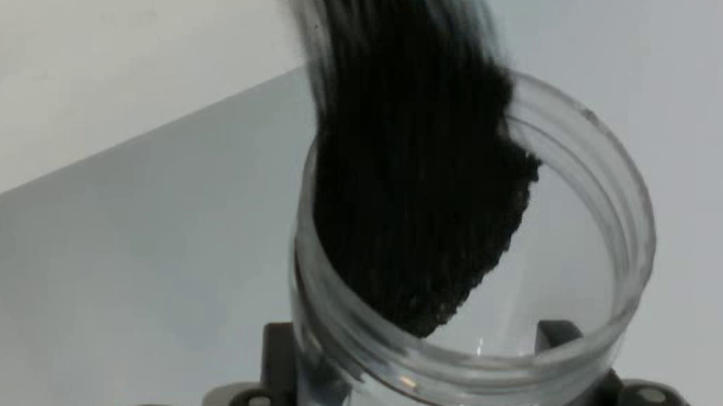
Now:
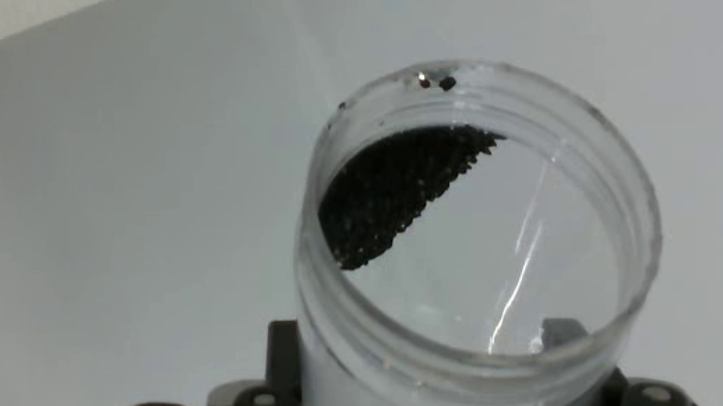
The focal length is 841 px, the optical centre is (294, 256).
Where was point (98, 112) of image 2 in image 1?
[230, 196]
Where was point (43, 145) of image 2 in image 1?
[180, 229]
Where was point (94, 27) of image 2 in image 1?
[227, 117]
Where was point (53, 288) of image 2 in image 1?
[187, 366]
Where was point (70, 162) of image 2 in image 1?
[204, 245]
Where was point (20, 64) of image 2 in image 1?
[159, 155]
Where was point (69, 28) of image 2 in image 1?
[204, 119]
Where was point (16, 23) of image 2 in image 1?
[160, 114]
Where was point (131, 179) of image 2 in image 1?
[262, 259]
